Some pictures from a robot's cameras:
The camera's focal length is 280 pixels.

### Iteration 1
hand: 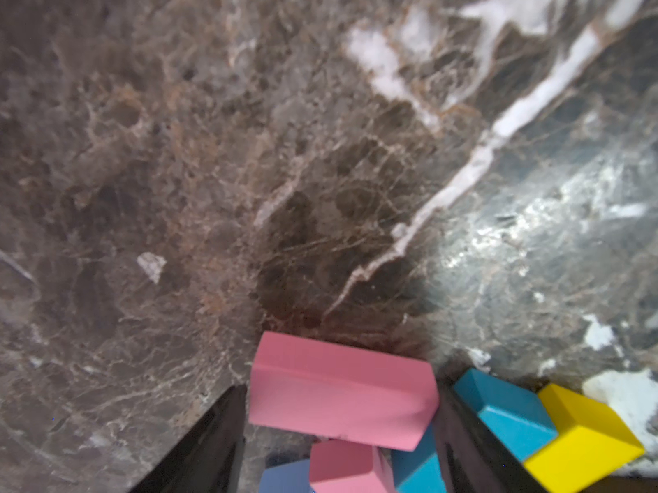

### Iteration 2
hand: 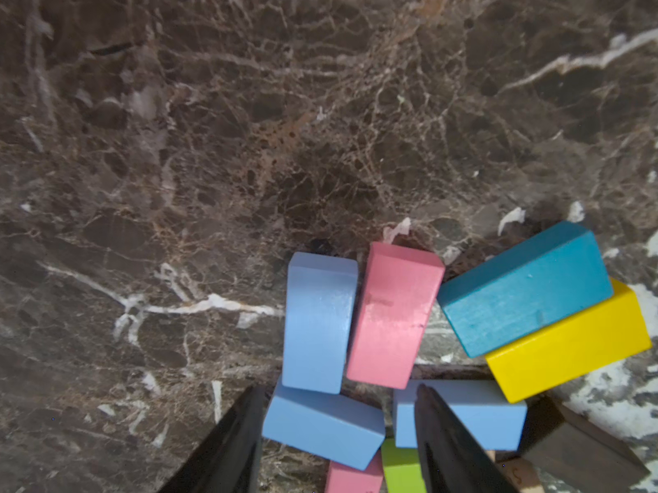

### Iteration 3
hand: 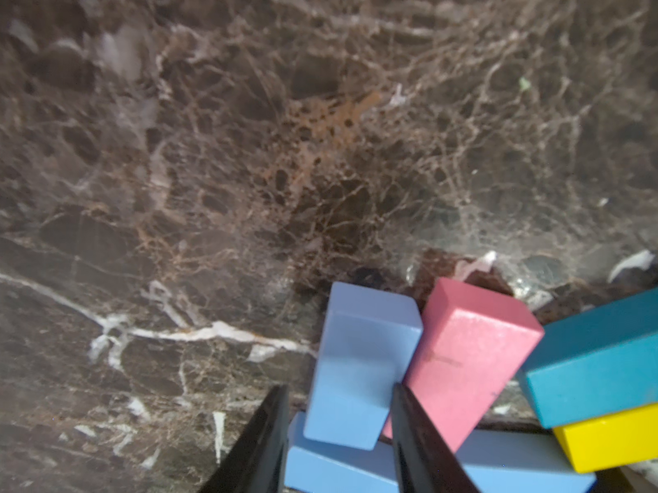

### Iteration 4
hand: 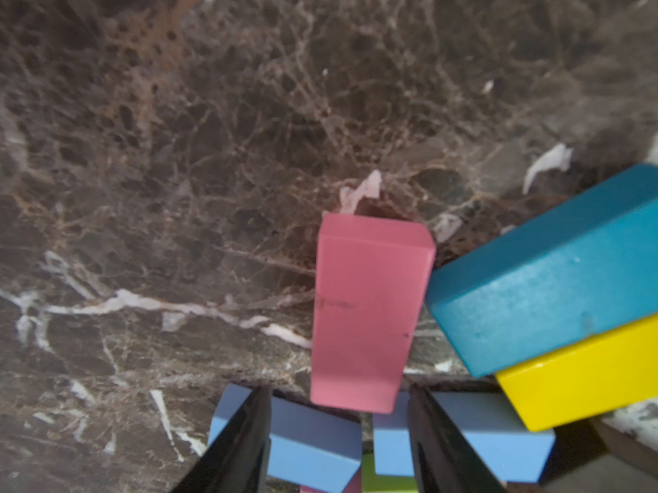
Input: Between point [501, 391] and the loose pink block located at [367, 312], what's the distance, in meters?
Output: 0.071
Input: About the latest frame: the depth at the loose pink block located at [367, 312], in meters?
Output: 0.076
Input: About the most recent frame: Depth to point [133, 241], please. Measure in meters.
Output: 0.093
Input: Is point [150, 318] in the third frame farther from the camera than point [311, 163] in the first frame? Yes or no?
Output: Yes.
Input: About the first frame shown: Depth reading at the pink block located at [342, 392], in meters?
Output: 0.085
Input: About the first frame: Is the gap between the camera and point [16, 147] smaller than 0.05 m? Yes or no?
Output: No.
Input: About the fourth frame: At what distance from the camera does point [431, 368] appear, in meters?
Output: 0.102
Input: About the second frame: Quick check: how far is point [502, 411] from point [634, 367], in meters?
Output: 0.071
